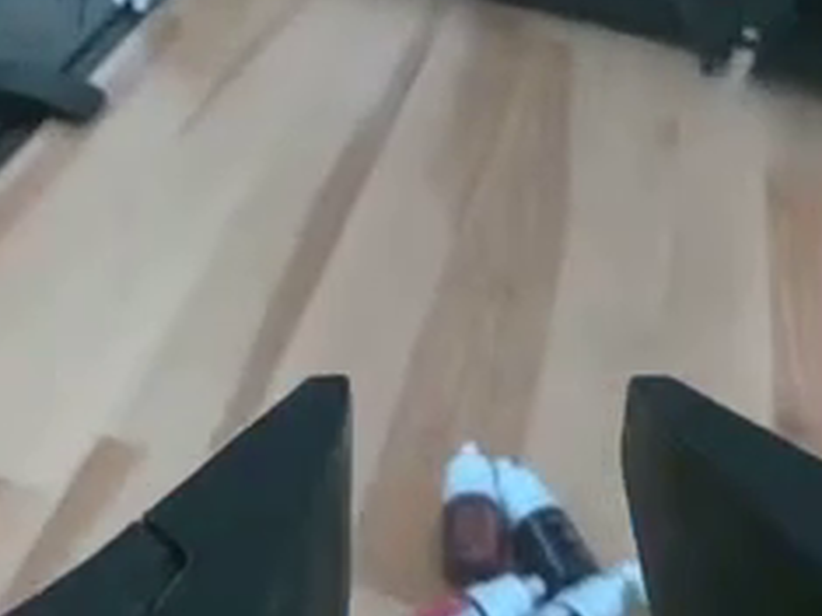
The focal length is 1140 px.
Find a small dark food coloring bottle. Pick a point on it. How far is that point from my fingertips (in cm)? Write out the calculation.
Where the fingertips would meet: pixel (490, 417), depth ≈ 10.9 cm
Small dark food coloring bottle: pixel (554, 554), depth ≈ 33.8 cm
Forward = object depth − fingertip depth = 33.8 − 10.9 = 22.9 cm
Right of the fingertips ≈ 4.1 cm
Down from the fingertips ≈ 8.0 cm
Straight-line distance = √(forward² + right² + down²) = √(22.9² + 4.1² + 8.0²) = 24.6 cm
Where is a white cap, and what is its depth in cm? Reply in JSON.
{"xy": [473, 481], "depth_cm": 35.6}
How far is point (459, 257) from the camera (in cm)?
46.6
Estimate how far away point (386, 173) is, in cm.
50.6
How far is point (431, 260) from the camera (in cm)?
46.2
